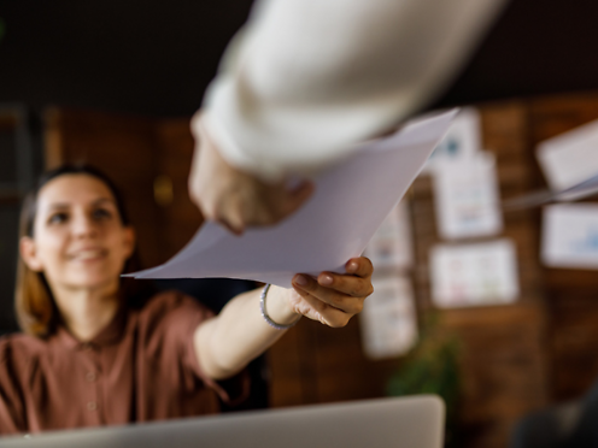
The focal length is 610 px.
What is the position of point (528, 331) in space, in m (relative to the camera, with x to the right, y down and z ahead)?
(1.33, 0.62, 3.56)

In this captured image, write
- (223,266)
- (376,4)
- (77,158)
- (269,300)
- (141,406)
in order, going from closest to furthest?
(376,4), (223,266), (269,300), (141,406), (77,158)

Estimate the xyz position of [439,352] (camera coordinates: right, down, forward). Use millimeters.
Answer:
(742, 679, 3251)

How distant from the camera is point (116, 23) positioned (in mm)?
3834

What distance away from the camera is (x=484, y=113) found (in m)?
3.58

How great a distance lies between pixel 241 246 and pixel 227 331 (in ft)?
2.30

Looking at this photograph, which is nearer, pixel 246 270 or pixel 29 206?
pixel 246 270

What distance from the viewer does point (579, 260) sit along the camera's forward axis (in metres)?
3.62

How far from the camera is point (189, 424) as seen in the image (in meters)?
0.78

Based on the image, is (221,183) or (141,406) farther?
(141,406)

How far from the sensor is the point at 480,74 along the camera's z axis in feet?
12.9

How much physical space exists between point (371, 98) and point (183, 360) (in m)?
1.14

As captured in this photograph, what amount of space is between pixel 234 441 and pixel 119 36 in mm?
3538

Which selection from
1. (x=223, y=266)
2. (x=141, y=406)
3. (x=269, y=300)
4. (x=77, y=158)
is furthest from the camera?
(x=77, y=158)

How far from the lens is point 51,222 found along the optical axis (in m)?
1.44

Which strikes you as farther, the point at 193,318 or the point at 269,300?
the point at 193,318

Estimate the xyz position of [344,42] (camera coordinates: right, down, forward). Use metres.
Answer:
(0.03, -0.11, 0.38)

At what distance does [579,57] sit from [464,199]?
1.23 metres

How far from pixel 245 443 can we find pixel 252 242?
343 mm

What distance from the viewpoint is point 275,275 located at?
74cm

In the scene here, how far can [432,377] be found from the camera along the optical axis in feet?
10.5

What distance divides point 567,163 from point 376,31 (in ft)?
11.7

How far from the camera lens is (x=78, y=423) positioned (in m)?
1.38
